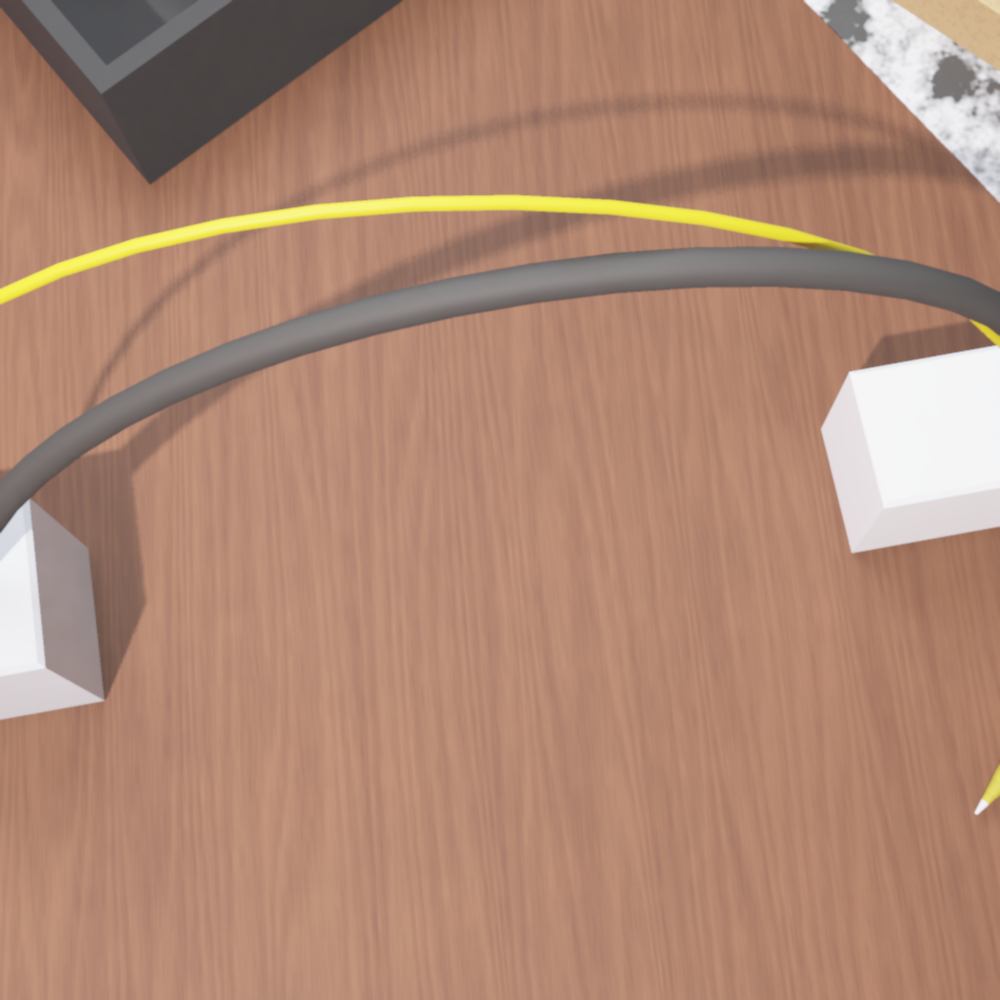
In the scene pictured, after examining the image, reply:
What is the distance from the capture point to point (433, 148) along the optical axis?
26.87 inches

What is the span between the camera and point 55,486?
25.44 inches

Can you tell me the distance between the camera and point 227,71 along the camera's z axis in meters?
0.65

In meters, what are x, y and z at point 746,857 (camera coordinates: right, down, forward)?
(0.093, 0.135, 0.595)

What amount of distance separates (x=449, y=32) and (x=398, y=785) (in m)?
0.33

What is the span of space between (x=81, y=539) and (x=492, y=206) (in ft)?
1.01

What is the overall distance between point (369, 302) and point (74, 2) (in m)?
0.36

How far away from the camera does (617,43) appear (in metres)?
0.69

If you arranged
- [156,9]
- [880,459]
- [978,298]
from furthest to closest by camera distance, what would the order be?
[156,9], [880,459], [978,298]

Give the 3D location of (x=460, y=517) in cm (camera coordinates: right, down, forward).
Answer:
(-1.6, 0.7, 63.6)

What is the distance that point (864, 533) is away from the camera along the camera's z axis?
598 millimetres

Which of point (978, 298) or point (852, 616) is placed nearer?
point (978, 298)

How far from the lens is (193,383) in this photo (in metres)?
0.45

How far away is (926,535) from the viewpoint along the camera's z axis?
618mm

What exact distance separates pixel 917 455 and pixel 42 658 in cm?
31.7

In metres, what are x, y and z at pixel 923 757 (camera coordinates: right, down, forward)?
(0.162, 0.098, 0.603)

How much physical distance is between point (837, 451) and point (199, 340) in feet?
0.87

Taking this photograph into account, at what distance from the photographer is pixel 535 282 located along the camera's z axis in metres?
0.41

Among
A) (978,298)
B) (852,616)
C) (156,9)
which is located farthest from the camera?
(156,9)

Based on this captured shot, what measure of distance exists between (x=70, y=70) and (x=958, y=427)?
14.91 inches

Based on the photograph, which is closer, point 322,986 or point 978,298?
point 978,298

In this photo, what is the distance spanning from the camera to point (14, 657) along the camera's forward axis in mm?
547
